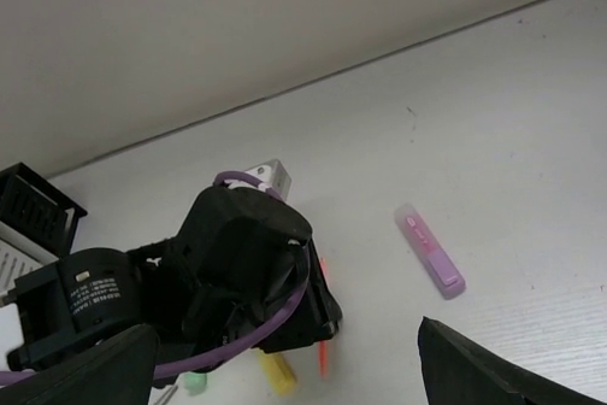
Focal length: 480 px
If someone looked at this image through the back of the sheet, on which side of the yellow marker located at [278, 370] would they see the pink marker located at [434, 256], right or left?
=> left
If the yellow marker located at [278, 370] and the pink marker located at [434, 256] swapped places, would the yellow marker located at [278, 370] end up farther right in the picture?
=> yes
